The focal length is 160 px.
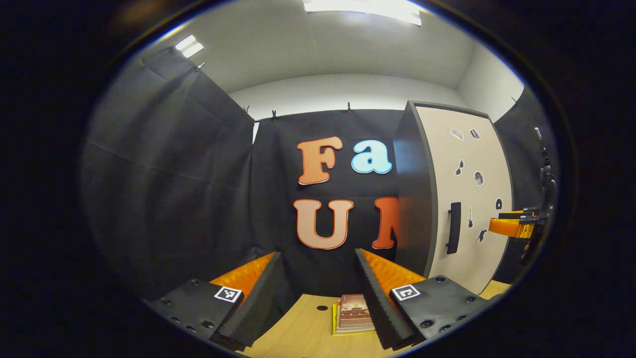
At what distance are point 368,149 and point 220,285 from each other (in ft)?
2.97

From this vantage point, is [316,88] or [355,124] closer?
[355,124]

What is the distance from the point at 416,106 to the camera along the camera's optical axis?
0.39 metres

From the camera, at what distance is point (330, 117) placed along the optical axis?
0.99 meters

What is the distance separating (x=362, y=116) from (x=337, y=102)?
2.975 feet

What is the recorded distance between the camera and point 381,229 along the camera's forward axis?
27.40 inches

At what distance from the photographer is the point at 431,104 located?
1.263 feet

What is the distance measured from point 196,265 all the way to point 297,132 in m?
1.03

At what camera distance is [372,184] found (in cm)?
78.5

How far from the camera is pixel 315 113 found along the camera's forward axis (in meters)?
1.03

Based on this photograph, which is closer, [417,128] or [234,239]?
[417,128]

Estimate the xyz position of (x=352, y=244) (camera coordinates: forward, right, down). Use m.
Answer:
(0.735, 0.182, 0.373)

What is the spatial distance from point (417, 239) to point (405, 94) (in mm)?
1936

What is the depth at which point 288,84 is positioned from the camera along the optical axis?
1.84 metres

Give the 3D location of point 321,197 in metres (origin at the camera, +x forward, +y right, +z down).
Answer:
(0.844, 0.023, 0.101)

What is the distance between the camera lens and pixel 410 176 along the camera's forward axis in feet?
1.61

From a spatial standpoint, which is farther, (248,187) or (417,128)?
(248,187)
